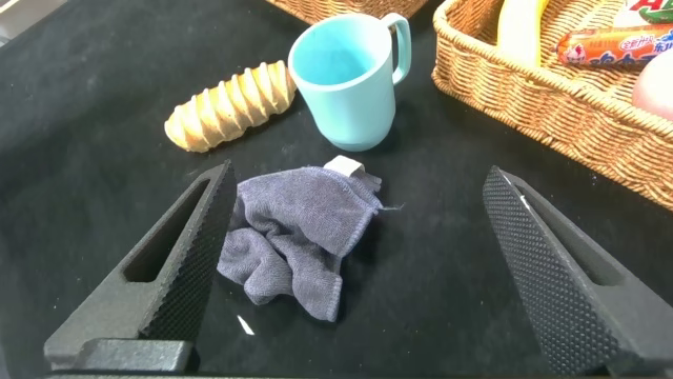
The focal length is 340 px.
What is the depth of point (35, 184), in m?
0.412
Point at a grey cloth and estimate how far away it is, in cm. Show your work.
Location: (307, 208)
Edge pixels: (284, 293), (317, 167)
Apparent span = √((317 - 284)² + (293 - 167)²) = 130 px
Actual span ≈ 9.7 cm
Depth = focal length × actual span / apparent span = 340 × 9.7 / 130 = 25.4 cm
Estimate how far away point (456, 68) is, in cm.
29.3
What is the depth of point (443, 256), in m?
0.259
